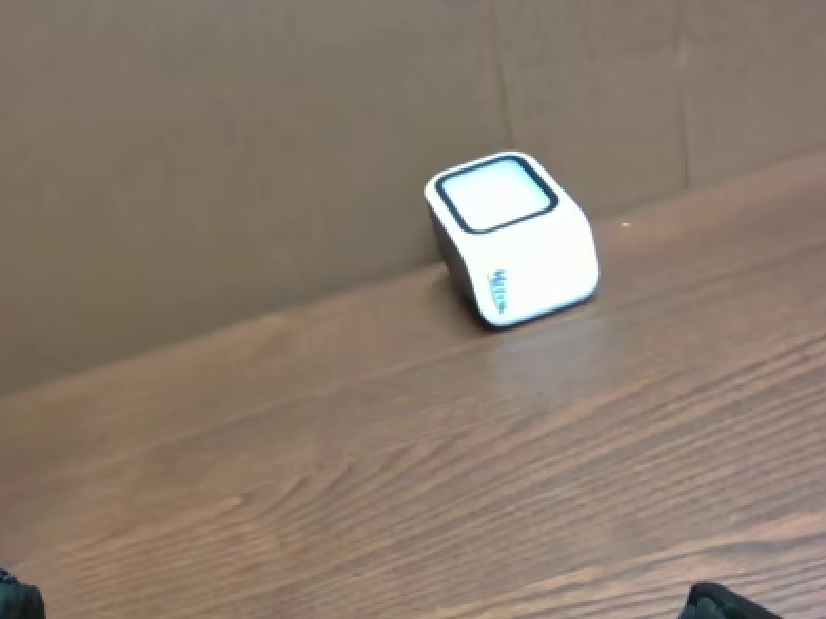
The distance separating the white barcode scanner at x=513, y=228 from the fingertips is 0.413 m.
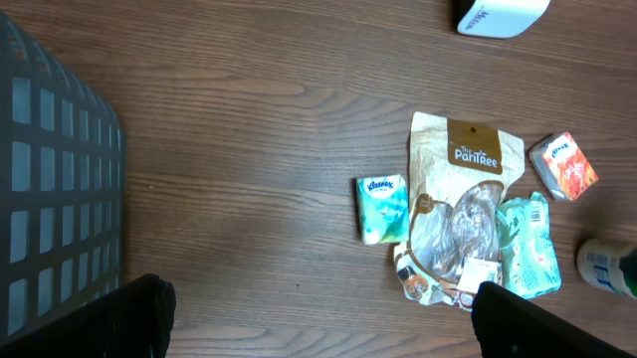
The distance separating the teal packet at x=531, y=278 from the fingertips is 0.397 m.
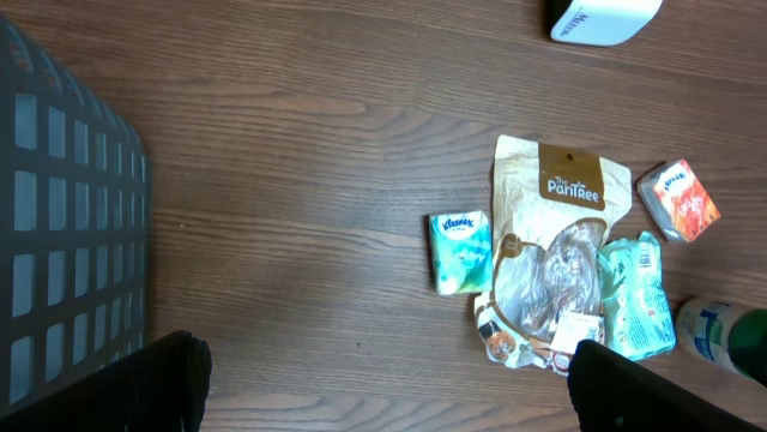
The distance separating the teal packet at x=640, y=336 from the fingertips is 0.397 m.
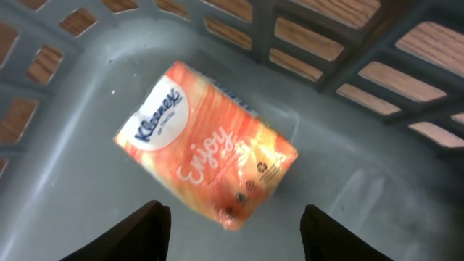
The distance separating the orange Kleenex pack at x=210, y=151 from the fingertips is 0.029 m.
